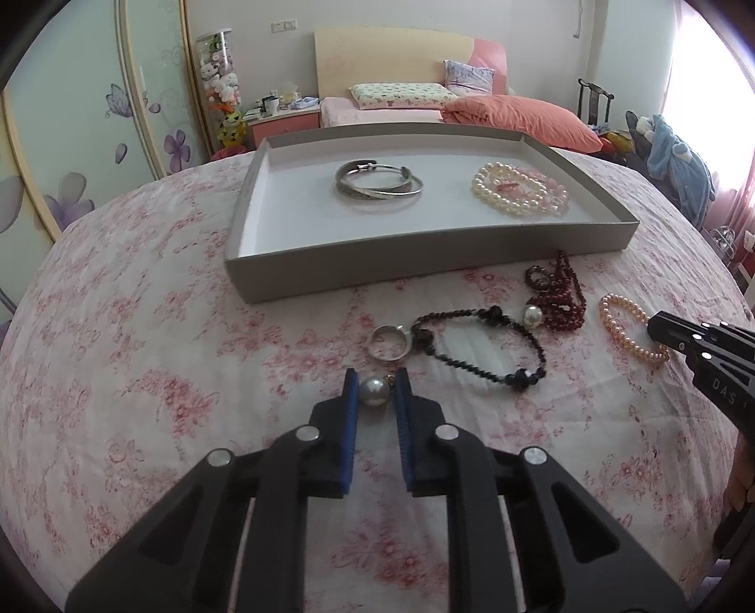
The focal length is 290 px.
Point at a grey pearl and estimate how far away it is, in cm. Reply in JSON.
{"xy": [373, 390], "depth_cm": 11.8}
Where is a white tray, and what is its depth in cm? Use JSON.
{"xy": [300, 237], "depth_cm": 19.3}
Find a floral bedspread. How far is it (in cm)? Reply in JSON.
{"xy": [137, 365], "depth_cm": 12.8}
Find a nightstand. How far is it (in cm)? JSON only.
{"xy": [287, 122], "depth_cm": 149.6}
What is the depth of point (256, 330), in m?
0.15
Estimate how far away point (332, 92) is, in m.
1.60
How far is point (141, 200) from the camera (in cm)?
26.6
